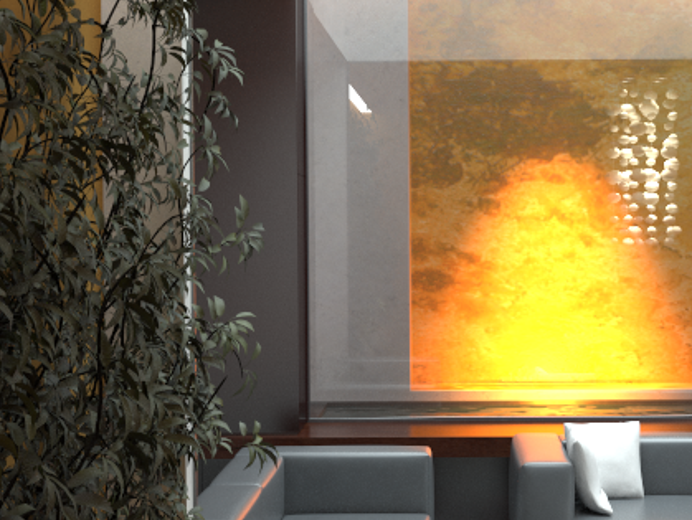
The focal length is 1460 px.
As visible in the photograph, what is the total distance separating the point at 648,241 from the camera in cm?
814

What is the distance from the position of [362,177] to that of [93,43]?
151 inches

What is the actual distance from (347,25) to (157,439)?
5546mm

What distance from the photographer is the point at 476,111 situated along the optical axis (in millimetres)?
8191

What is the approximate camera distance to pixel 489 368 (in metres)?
8.23

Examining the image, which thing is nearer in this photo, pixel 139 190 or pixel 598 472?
pixel 139 190

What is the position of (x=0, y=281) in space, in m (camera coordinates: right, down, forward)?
(-0.58, 0.04, 2.54)

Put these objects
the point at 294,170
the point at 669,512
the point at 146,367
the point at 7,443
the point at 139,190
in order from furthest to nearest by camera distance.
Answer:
1. the point at 294,170
2. the point at 669,512
3. the point at 139,190
4. the point at 146,367
5. the point at 7,443

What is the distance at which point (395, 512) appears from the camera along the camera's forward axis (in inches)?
268

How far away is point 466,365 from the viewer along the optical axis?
324 inches

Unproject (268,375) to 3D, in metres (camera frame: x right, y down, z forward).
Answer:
(-0.41, 0.61, 7.83)

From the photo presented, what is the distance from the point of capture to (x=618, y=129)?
8130 millimetres

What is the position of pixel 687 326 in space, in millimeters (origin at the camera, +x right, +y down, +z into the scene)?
(1924, 373, 8134)

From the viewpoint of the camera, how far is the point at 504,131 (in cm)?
818

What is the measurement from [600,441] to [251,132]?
96.5 inches

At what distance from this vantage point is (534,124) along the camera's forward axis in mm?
8163

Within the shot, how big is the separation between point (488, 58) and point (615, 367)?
1.88 meters

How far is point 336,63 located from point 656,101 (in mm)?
1812

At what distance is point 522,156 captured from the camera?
8.18 m

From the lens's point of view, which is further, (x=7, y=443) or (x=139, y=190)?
(x=139, y=190)

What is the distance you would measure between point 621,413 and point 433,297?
125cm

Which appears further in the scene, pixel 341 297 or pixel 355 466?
pixel 341 297

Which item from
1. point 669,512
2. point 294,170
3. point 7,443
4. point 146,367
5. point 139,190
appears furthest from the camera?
point 294,170
